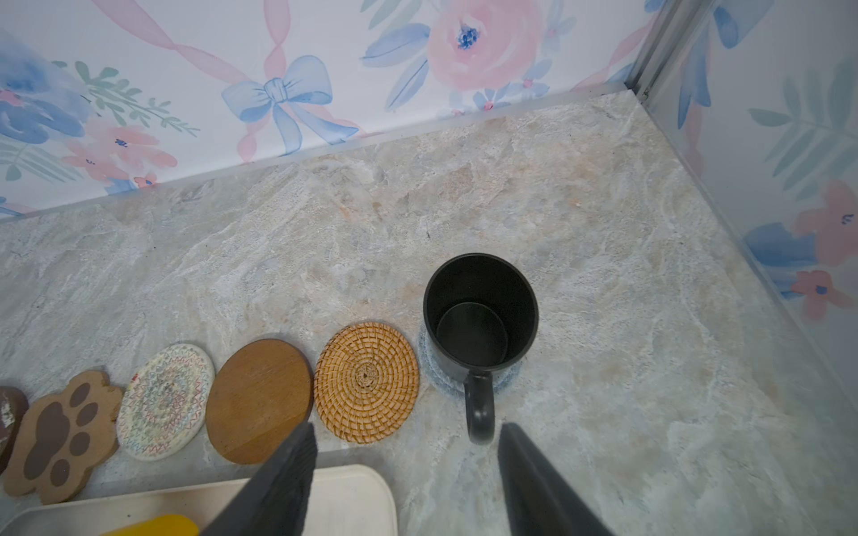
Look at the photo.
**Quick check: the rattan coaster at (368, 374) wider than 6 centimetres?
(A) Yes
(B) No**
A

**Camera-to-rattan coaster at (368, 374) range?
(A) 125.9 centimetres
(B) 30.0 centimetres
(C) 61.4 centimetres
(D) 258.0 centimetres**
B

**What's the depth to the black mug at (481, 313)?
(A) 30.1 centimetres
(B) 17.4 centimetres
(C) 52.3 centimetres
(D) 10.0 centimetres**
A

